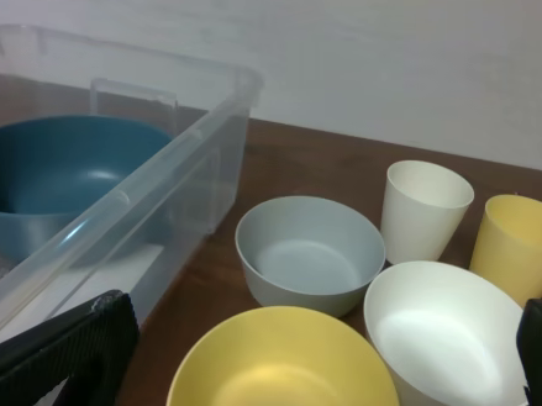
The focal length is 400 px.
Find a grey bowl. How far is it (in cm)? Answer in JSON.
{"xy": [309, 243], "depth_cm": 38.0}
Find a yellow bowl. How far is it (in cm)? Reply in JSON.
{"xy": [282, 357], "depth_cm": 26.2}
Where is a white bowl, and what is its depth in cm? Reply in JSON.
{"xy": [443, 319], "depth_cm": 31.9}
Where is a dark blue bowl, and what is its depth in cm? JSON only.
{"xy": [21, 178], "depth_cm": 34.9}
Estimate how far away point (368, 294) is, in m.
0.282
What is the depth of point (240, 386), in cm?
25.1
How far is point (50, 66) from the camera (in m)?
0.405
